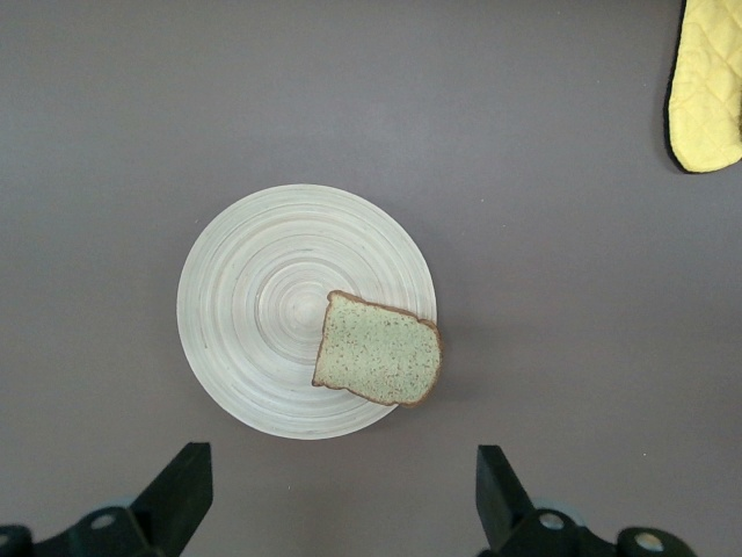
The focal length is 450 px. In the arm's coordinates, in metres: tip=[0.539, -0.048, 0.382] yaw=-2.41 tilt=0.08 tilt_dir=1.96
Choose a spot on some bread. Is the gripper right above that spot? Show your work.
Bread: at (379, 353)
Going straight down, the gripper lands at: (374, 286)
Error right in the image ≈ 0.006 m
Error up in the image ≈ -0.071 m
Image right, in the arm's axes = (cos(yaw), sin(yaw)) = (cos(-2.41), sin(-2.41)) = (-0.744, -0.668)
Image up, in the arm's axes = (-sin(yaw), cos(yaw)) = (0.668, -0.744)
Move = error right × image right + error up × image up = 0.006 × (-0.744, -0.668) + (-0.071) × (0.668, -0.744) = (-0.052, 0.049) m
Goal = tip + move = (0.539, -0.048) + (-0.052, 0.049) = (0.487, 0.001) m
Length of the move = √((-0.052)² + 0.049²) = 0.071 m
Lined up (within 0.02 m)? 0.071 ≥ 0.02, so no
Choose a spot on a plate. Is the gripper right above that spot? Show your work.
Plate: at (267, 261)
Going straight down, the gripper lands at: (374, 286)
Error right in the image ≈ -0.126 m
Error up in the image ≈ 0.031 m
Image right, in the arm's axes = (cos(yaw), sin(yaw)) = (cos(-2.41), sin(-2.41)) = (-0.744, -0.668)
Image up, in the arm's axes = (-sin(yaw), cos(yaw)) = (0.668, -0.744)
Move = error right × image right + error up × image up = -0.126 × (-0.744, -0.668) + 0.031 × (0.668, -0.744) = (0.114, 0.061) m
Goal = tip + move = (0.539, -0.048) + (0.114, 0.061) = (0.653, 0.013) m
Length of the move = √(0.114² + 0.061²) = 0.129 m
Lined up (within 0.02 m)? 0.129 ≥ 0.02, so no
